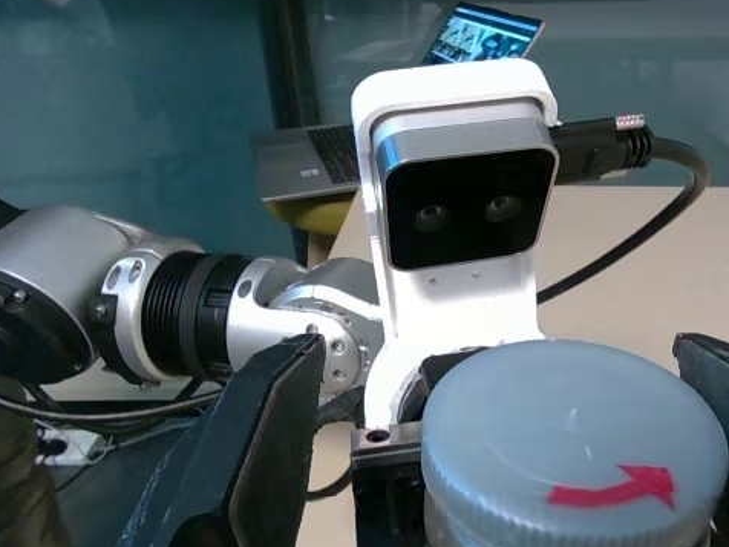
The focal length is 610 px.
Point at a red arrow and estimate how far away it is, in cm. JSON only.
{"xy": [648, 480], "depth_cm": 9.6}
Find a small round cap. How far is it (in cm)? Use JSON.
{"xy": [573, 454], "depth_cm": 10.2}
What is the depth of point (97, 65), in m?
1.186
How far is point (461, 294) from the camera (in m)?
0.190
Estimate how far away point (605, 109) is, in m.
1.315
